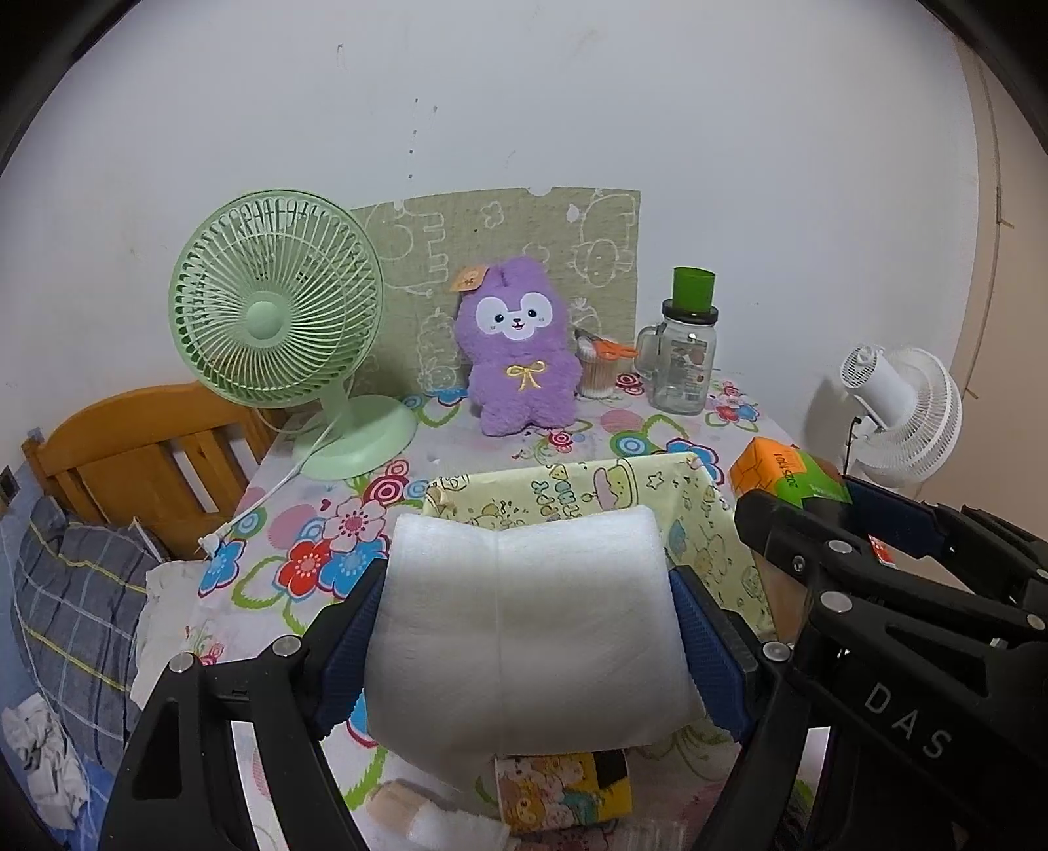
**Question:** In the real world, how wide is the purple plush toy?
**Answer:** Something like 13.0 cm.

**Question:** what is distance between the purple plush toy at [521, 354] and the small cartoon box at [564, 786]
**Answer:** Around 41.4 cm, point to point.

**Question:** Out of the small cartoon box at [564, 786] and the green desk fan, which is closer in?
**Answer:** the small cartoon box

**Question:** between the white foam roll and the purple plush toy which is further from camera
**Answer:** Probably the purple plush toy.

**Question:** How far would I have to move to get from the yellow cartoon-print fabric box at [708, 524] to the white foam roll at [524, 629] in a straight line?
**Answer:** I'd say 20.1 cm.

